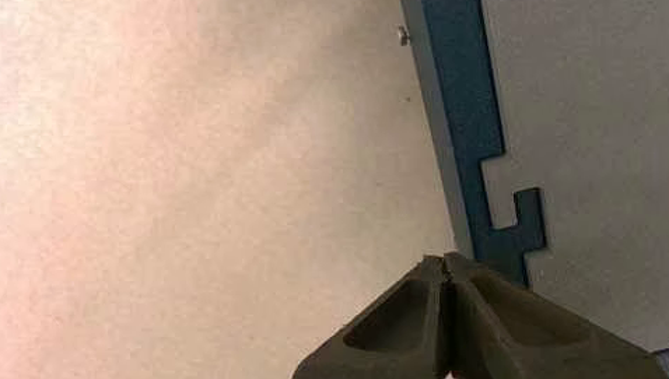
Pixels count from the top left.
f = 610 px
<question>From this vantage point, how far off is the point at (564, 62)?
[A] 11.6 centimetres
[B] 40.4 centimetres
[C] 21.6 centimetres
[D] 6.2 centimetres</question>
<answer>A</answer>
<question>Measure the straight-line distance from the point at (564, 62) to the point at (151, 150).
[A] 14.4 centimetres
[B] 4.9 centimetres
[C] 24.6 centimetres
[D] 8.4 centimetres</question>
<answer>A</answer>
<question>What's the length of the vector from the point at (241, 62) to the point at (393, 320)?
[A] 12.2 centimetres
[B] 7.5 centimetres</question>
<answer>A</answer>
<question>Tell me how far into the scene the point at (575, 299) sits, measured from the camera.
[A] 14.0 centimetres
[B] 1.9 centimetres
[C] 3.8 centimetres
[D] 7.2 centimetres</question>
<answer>A</answer>
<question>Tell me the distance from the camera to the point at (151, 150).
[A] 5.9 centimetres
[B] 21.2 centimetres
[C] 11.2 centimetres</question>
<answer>B</answer>
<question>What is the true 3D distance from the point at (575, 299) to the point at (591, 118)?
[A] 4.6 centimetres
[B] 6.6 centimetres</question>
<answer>A</answer>
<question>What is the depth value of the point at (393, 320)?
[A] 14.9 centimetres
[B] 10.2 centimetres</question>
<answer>B</answer>
